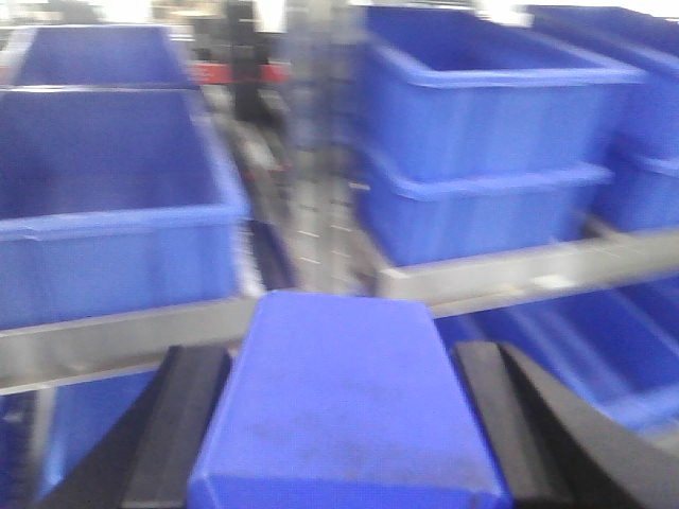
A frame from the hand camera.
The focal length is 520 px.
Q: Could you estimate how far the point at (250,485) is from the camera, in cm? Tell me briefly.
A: The depth of the point at (250,485) is 7.4 centimetres.
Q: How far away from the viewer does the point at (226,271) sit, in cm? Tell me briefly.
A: In camera coordinates, the point at (226,271) has a depth of 72.4 centimetres.
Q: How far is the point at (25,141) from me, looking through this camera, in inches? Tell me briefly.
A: From the lens, the point at (25,141) is about 42.4 inches away.
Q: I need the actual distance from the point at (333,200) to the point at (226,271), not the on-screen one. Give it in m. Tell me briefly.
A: As the crow flies, the point at (333,200) to the point at (226,271) is 0.249 metres.
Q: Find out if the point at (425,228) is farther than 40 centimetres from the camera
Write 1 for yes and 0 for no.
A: 1
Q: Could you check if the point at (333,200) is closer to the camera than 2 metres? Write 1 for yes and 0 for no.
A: 1
